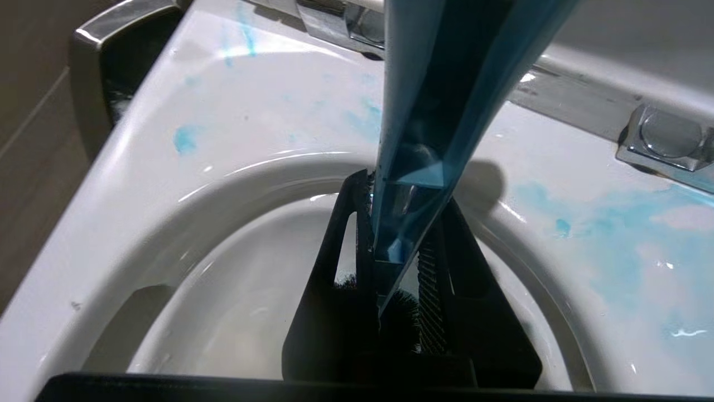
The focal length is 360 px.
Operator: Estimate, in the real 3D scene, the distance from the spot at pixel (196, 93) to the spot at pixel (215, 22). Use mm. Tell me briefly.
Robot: The Euclidean distance from the spot at pixel (196, 93) to the spot at pixel (215, 22) measures 46mm.
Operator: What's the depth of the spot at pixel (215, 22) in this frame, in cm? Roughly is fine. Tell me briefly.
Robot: The spot at pixel (215, 22) sits 22cm from the camera.
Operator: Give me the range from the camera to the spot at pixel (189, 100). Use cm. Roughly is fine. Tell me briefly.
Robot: In camera coordinates, the spot at pixel (189, 100) has a depth of 21cm.
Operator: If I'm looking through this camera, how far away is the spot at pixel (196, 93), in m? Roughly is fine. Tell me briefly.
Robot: The z-distance from the camera to the spot at pixel (196, 93) is 0.21m.
